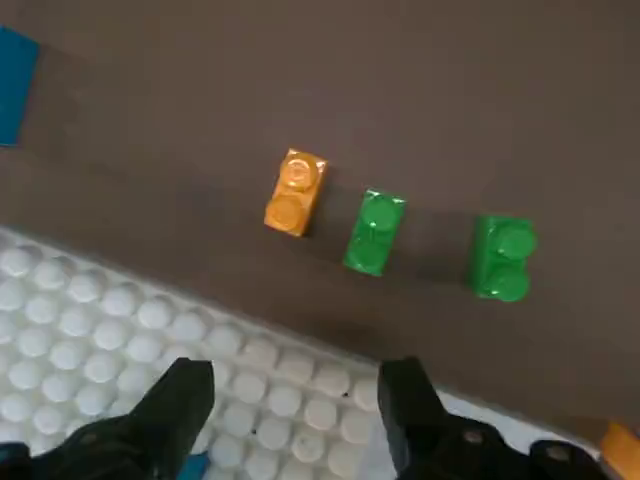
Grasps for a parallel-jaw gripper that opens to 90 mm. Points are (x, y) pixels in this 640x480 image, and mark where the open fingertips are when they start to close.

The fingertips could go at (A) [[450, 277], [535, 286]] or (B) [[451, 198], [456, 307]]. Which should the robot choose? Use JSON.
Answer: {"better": "A", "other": "misses"}

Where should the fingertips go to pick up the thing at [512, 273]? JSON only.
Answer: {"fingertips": [[455, 243], [538, 255]]}

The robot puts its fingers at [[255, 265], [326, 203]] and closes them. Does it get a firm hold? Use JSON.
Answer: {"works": false, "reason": "slips"}

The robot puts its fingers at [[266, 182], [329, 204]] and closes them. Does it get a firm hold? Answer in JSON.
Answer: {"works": true}

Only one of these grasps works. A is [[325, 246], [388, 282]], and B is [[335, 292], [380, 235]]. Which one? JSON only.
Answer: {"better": "A", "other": "finger_hits_object"}

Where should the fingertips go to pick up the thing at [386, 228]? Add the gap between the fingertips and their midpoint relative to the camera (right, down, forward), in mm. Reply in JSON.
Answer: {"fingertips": [[342, 221], [403, 241]], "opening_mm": 51, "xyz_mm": [40, -10, 308]}

